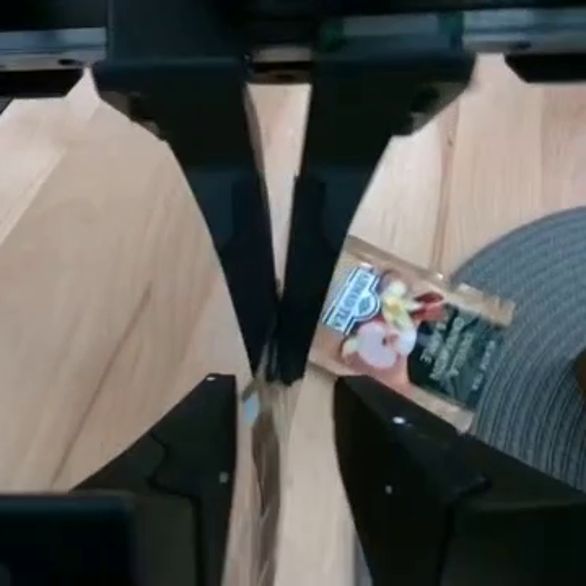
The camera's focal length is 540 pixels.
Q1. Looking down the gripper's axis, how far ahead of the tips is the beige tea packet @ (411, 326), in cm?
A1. The beige tea packet @ (411, 326) is 9.9 centimetres ahead.

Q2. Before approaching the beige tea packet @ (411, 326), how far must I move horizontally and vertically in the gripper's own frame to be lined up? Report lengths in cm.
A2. To line the gripper up with the beige tea packet @ (411, 326) in its own frame, it should move 6.0 centimetres to the right and 3.0 centimetres down.

